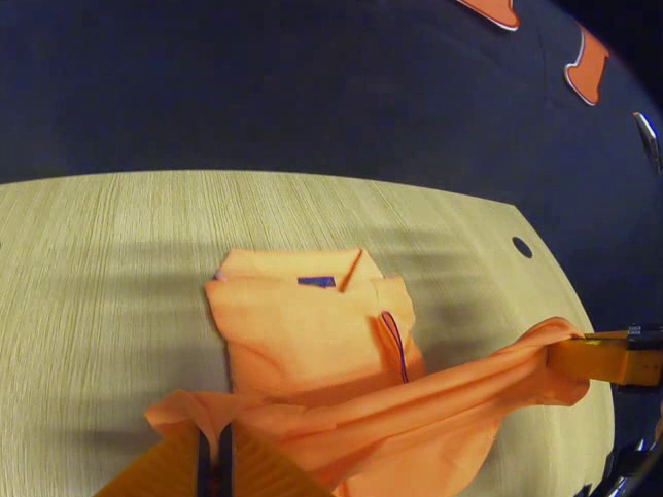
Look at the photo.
Operator: Work out how far the shirt at (312,343) is from the table at (19,343). (in inches) A rough figure will do.
Robot: 11
Operator: Report the depth value at the shirt at (312,343). (in inches) A rough figure will do.
Robot: 11
Operator: Where along the depth axis is the table at (19,343), counting from the camera? (in inches) A rough figure will do.
Robot: 7
Operator: the depth at the spot at (195,54)? (in inches) A rough figure will do.
Robot: 11
Operator: Guess how far the spot at (338,250) is from the lens. (in inches) A rough figure will do.
Robot: 16
Operator: Which is closer: the spot at (450,110), the spot at (102,480)?
Robot: spot at (102,480)
Operator: Can you tell me whether the spot at (456,344) or the spot at (55,295) is closer to the camera?
Robot: spot at (55,295)
